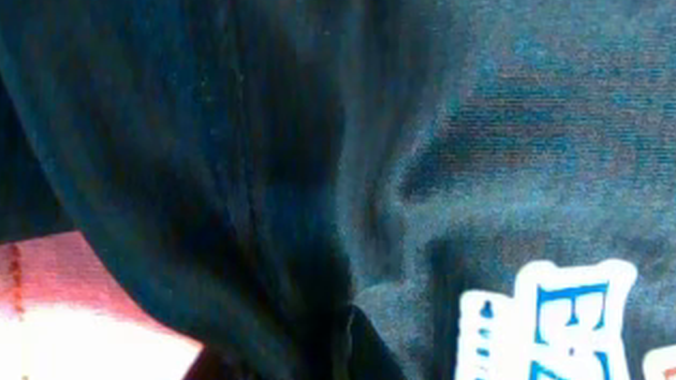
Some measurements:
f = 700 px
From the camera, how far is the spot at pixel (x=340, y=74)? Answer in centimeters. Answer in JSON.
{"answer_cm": 7.7}
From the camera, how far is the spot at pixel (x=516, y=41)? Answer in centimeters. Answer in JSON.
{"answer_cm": 7.8}
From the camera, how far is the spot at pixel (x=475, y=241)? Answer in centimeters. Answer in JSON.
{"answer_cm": 9.7}
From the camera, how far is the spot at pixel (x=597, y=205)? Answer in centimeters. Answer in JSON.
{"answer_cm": 9.4}
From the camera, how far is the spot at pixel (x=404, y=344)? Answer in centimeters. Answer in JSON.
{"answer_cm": 10.5}
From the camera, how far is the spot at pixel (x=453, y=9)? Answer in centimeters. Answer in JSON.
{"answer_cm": 7.5}
